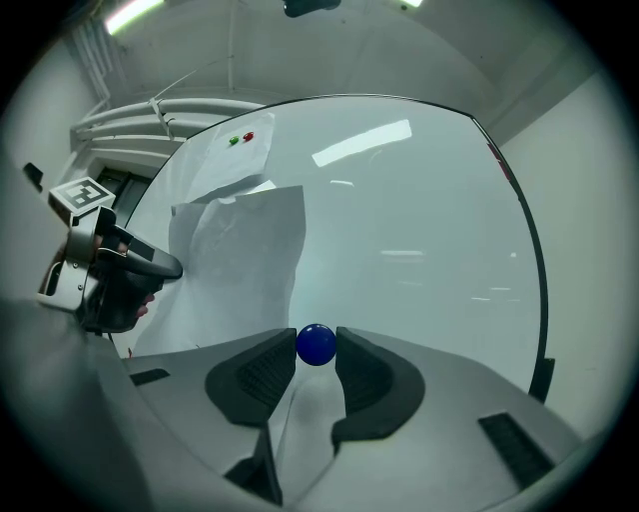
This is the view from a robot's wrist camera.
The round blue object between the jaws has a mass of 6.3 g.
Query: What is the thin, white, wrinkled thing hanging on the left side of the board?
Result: A sheet of paper
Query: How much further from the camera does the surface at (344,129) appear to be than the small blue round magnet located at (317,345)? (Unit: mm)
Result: 138 mm
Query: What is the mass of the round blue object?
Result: 6.3 g
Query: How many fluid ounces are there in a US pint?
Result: There are 16 US fluid ounces in a US pint.
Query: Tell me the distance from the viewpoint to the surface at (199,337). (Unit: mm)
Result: 138 mm
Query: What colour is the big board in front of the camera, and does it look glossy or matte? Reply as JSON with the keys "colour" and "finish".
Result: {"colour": "white", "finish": "glossy"}
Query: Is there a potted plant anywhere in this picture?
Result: No, there is no potted plant in view.
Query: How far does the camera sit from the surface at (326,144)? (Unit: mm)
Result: 225 mm
